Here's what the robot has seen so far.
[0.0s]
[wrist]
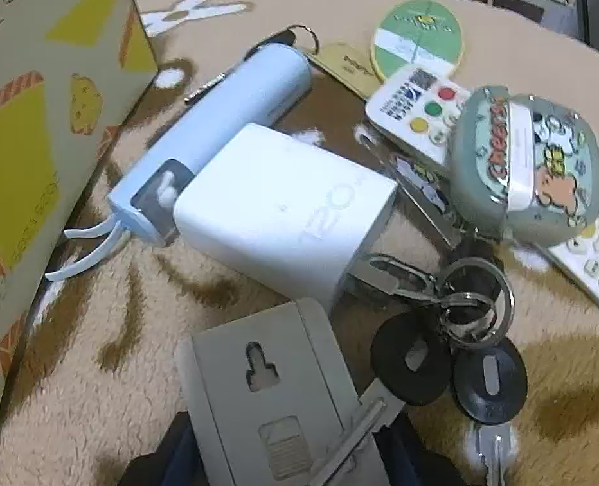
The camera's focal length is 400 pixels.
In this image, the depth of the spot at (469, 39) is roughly twenty-two centimetres.
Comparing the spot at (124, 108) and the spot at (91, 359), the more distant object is the spot at (124, 108).
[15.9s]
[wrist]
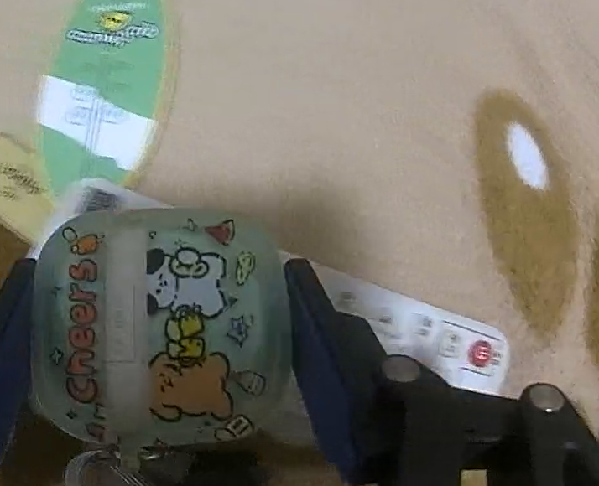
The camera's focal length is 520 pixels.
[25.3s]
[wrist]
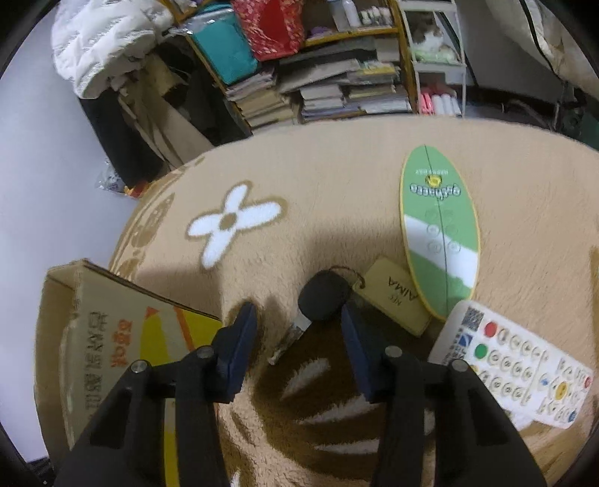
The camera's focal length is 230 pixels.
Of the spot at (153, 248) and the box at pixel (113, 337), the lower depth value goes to the box at pixel (113, 337).
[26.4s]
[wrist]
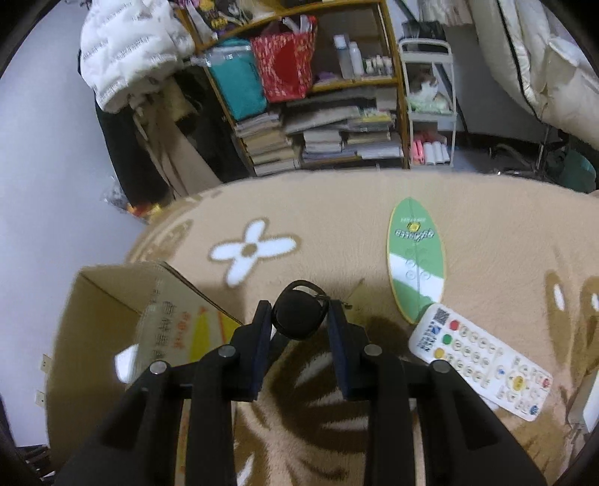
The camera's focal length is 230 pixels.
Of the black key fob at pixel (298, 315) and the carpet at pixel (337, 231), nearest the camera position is the black key fob.
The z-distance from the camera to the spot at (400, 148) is eighty-one centimetres.
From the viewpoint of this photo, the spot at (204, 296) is fourteen centimetres away.
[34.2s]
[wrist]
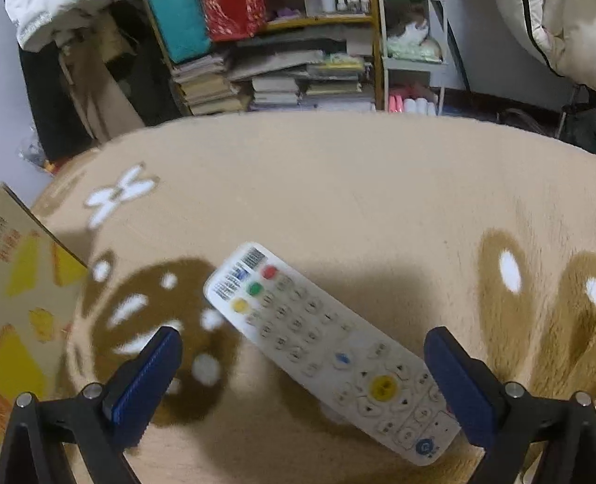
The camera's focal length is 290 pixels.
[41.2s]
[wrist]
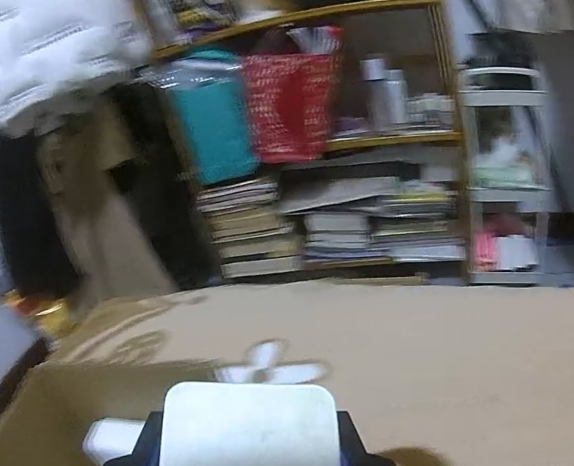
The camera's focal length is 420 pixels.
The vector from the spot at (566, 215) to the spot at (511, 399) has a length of one hundred fourteen centimetres.
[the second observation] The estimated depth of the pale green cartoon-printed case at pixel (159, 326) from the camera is ten centimetres.
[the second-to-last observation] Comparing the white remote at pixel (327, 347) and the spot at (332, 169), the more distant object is the spot at (332, 169).
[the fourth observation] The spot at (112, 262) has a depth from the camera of eighty-five centimetres.
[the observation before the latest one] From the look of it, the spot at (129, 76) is seventy-nine centimetres from the camera.
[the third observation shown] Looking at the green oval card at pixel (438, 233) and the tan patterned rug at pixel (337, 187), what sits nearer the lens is the green oval card.
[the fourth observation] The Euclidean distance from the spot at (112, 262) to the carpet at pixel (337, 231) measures one hundred fourteen centimetres.
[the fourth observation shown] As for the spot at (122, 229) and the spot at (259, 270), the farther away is the spot at (122, 229).
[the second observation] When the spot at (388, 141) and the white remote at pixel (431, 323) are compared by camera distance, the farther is the spot at (388, 141).
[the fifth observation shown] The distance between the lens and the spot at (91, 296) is eighteen centimetres.
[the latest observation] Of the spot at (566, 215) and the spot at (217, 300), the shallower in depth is the spot at (217, 300).
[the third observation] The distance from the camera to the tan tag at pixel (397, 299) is twelve centimetres.
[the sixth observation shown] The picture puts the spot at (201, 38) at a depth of eighty-nine centimetres.
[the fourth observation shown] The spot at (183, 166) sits eighty-six centimetres from the camera.
